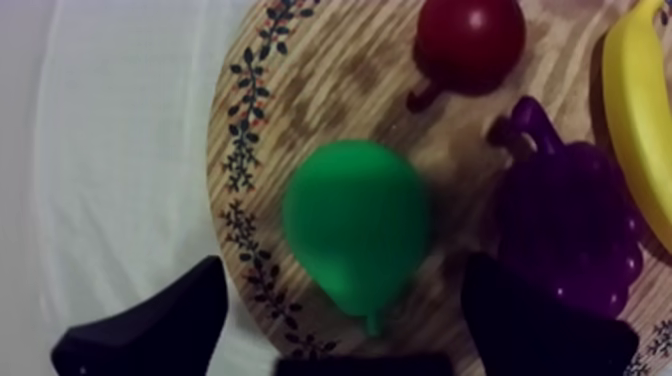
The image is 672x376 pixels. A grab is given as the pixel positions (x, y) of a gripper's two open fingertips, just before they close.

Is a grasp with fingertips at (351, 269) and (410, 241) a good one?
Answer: No

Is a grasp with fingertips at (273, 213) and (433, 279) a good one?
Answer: Yes

